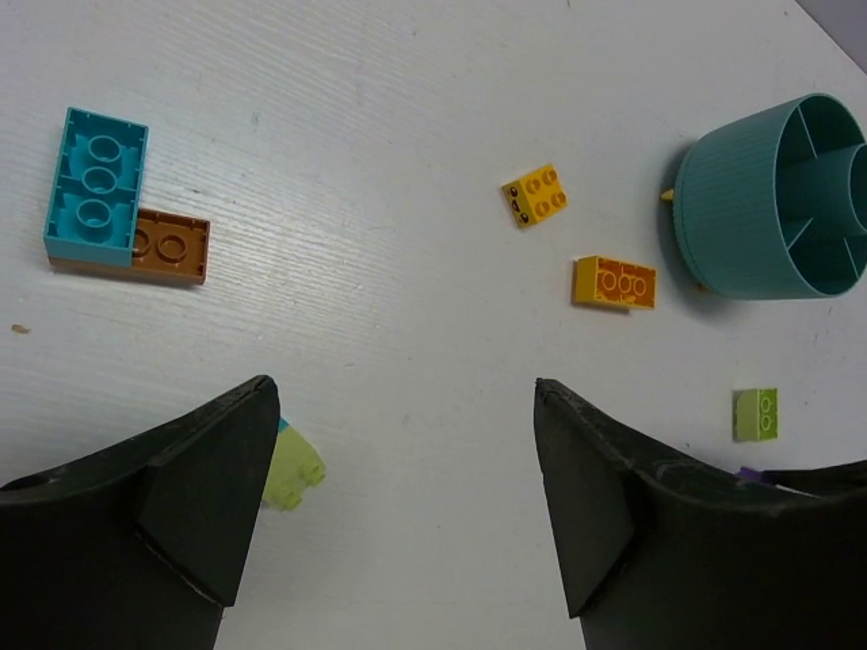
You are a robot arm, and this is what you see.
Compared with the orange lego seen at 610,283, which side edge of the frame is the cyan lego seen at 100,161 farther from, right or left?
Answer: Right
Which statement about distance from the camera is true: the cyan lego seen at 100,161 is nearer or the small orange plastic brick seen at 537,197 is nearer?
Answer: The cyan lego is nearer
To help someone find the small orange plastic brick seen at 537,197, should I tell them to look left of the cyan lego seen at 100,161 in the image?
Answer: No
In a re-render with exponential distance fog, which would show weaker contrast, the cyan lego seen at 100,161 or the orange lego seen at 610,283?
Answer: The orange lego
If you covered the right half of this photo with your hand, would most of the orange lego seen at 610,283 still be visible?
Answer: No
